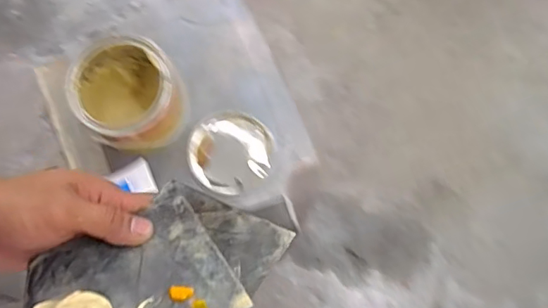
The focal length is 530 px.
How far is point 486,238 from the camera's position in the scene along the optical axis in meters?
1.370

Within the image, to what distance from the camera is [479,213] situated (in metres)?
1.375

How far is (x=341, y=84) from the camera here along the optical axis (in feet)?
4.759

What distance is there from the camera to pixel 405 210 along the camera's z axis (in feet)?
4.549

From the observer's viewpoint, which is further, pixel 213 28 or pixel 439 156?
pixel 439 156

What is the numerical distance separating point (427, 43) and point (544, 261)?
0.617 metres

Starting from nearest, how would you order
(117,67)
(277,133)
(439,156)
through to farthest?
(117,67), (277,133), (439,156)

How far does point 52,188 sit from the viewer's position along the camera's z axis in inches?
12.72

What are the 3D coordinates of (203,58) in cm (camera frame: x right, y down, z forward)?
(-13.1, -18.0, 98.6)

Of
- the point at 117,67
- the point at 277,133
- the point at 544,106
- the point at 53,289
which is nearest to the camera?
the point at 53,289

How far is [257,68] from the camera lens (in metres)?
0.989

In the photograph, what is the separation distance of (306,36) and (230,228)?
1196 millimetres

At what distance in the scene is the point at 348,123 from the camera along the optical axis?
1416mm

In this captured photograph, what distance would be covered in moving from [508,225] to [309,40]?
2.299ft

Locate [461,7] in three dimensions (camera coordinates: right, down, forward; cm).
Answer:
(50.7, -40.0, 149.2)

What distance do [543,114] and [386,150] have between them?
529mm

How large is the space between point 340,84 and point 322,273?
500mm

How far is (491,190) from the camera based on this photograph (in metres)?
1.403

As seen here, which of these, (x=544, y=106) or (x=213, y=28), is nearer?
(x=213, y=28)

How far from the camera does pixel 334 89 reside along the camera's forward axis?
1449mm

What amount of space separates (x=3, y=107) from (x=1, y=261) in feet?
4.019

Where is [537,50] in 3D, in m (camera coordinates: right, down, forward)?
(0.747, -0.297, 1.579)
